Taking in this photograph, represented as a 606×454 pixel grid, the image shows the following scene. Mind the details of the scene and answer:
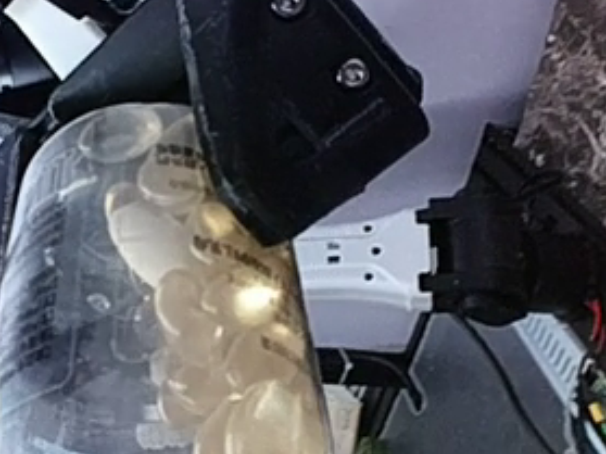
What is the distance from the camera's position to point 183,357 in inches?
3.48

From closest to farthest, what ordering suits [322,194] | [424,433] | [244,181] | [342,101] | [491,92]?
[244,181] < [322,194] < [342,101] < [491,92] < [424,433]

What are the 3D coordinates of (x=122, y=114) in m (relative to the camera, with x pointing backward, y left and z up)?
(-0.123, 0.030, 0.019)

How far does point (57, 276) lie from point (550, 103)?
0.603 m

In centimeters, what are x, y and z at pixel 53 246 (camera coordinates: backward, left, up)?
(-10.2, 3.6, -0.3)

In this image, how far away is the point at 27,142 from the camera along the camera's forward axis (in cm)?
16.9

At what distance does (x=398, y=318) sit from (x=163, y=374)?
0.750m

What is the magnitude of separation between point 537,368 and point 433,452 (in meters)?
0.195

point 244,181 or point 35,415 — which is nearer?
point 35,415

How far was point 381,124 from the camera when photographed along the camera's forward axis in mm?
155

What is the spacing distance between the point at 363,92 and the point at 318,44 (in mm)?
14

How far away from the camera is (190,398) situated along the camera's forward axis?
8.5 cm

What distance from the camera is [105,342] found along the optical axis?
0.088 m

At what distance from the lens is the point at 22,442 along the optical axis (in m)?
0.083

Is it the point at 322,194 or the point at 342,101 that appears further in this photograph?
the point at 342,101

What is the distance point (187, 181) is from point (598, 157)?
0.523 metres

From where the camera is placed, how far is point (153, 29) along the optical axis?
16.8cm

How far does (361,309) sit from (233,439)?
0.728 metres

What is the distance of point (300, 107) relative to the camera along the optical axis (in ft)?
0.528

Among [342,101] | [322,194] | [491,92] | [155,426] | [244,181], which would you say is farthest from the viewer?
[491,92]

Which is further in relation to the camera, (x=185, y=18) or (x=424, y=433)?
(x=424, y=433)

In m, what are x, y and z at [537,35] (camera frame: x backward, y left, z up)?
(-0.691, -0.234, 0.182)

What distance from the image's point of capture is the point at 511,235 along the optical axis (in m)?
0.501
